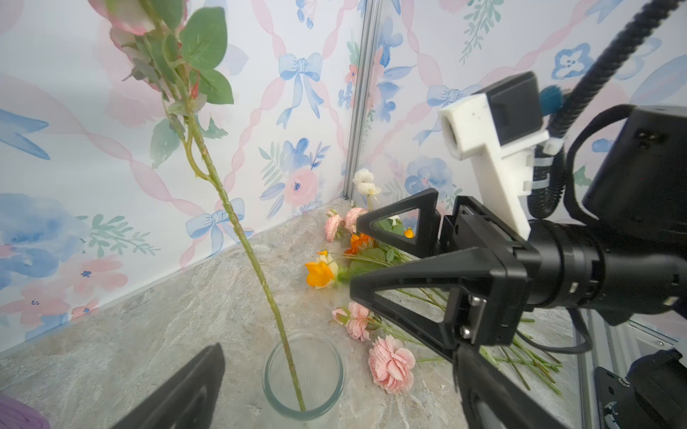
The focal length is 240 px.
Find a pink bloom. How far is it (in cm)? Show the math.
Location: (392, 359)
Edges: (368, 362), (413, 366)
Span in the image = √((413 - 368)² + (366 - 362)²) = 45 px
Real span ≈ 6.9 cm
Depth = focal length · real span / span in the image = 240 · 6.9 / 45 = 36.8 cm
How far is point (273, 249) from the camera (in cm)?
62.4
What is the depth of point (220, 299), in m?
0.481
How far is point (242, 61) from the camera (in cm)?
49.9
